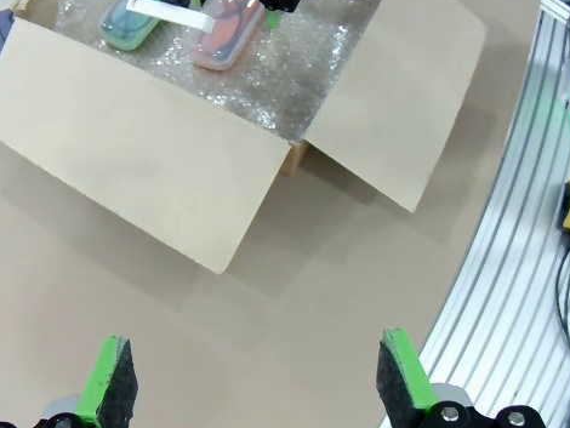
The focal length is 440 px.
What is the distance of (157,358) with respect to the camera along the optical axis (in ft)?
1.392

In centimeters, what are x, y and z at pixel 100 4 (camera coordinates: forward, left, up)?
(48.4, 23.1, 27.1)

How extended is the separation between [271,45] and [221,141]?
0.179m

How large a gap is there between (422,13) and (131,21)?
12.75 inches

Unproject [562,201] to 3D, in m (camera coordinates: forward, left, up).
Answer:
(0.625, -0.457, 0.022)

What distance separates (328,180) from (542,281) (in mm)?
407

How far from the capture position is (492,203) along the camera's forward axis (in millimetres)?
615

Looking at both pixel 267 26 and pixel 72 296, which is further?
pixel 267 26

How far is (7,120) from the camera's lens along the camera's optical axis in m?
0.391

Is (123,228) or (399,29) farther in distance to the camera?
(123,228)

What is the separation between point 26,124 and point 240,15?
26.4 cm

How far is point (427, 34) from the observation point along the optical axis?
0.401 metres

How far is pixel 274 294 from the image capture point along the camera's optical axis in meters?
0.442

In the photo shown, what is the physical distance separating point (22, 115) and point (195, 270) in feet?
0.805

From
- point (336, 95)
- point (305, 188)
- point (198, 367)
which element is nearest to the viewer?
point (336, 95)

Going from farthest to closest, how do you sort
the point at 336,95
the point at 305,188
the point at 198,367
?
the point at 305,188 > the point at 198,367 > the point at 336,95

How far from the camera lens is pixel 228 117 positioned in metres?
0.368

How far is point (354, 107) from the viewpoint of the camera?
0.374 m

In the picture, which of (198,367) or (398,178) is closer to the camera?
(398,178)

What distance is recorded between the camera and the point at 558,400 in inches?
22.15

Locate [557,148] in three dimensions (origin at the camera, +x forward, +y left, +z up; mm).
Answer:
(643, -463, 111)

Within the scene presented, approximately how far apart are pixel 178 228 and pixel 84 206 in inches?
5.79

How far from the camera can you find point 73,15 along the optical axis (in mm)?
466
